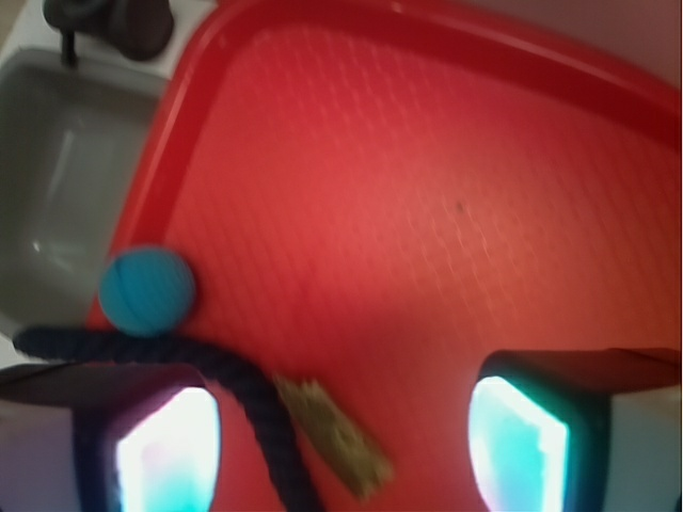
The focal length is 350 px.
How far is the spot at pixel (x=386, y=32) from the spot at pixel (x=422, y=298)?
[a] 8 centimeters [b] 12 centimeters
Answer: [b] 12 centimeters
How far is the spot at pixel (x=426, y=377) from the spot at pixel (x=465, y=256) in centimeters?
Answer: 6 centimeters
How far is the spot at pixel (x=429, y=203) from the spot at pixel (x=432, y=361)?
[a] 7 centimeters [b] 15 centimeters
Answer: [a] 7 centimeters
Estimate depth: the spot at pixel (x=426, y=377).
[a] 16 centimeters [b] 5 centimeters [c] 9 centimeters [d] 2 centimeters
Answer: [a] 16 centimeters
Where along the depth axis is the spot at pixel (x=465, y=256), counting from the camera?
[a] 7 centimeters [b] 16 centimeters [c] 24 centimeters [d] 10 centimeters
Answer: [b] 16 centimeters
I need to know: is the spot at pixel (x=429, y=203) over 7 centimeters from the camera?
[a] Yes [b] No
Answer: [a] Yes
